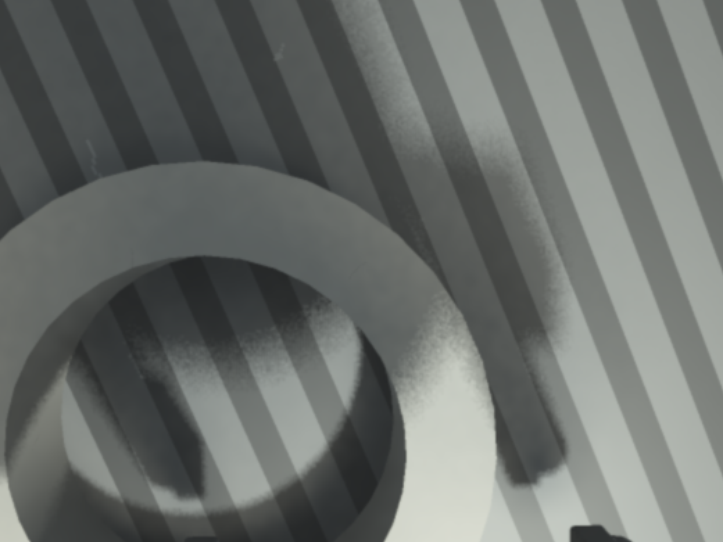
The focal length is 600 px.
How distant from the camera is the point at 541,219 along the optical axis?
0.449 feet

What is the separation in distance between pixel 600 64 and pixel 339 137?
0.195 ft

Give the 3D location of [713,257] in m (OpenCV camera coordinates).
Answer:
(0.079, -0.003, 0.139)

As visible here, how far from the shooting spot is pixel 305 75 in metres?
0.13

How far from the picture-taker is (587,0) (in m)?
0.14

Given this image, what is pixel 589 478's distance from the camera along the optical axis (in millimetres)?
140

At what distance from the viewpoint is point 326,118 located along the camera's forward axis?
13.3cm

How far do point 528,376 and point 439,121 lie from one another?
0.06 meters

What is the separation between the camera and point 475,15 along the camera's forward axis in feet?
0.44

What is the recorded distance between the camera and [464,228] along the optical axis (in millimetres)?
136

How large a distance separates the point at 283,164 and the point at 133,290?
0.144ft

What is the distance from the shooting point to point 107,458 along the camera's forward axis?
5.28 inches

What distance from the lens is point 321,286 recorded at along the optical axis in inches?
4.36

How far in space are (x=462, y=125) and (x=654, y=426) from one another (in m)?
0.08

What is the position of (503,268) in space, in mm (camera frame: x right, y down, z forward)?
(32, -1, 137)

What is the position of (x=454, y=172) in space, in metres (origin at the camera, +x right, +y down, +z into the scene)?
(0.020, -0.022, 0.135)
